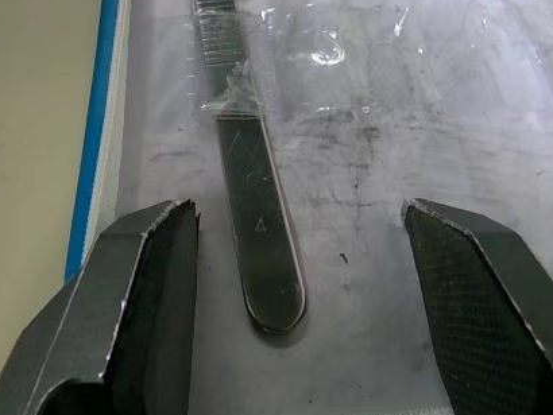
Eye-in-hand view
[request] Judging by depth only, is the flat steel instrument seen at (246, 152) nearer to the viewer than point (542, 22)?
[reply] Yep.
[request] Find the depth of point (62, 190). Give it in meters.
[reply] 0.097 meters.
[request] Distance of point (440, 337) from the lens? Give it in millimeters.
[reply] 85 millimeters.
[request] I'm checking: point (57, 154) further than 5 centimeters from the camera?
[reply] Yep.
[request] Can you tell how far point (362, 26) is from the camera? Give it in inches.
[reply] 4.8 inches.
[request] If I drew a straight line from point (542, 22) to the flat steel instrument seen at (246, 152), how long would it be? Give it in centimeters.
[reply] 8.1 centimeters.
